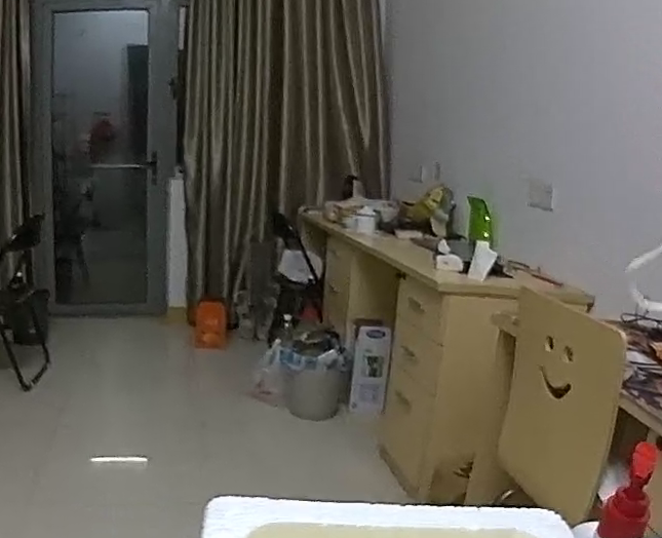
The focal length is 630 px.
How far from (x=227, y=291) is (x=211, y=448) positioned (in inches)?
63.54

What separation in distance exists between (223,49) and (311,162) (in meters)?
0.85

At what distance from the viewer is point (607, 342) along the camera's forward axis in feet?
3.48

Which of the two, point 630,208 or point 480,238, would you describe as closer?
point 630,208

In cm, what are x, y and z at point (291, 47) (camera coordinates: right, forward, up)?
(-17.5, 362.9, 132.9)

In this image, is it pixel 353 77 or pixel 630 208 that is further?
pixel 353 77

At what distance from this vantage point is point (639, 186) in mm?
1767

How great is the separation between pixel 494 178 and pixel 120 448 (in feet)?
6.13

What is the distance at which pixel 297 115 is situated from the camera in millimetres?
3711

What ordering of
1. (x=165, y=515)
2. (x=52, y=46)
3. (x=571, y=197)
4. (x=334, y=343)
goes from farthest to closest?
(x=52, y=46)
(x=334, y=343)
(x=571, y=197)
(x=165, y=515)

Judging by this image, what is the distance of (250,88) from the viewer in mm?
3606

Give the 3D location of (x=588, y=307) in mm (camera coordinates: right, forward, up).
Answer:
(861, 1988, -86)

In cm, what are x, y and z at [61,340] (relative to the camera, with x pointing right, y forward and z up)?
(-148.8, 326.5, -36.6)

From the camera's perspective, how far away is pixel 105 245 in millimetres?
3734

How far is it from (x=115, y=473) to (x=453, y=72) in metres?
2.38

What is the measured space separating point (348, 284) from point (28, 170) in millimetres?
2075

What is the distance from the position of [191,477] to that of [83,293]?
2143mm

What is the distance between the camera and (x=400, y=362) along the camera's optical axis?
84.01 inches

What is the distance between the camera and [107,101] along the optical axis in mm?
3595

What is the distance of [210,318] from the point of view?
3328mm

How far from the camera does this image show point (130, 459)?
6.752 ft

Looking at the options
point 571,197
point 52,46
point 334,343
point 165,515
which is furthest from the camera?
point 52,46

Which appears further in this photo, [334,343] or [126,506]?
[334,343]
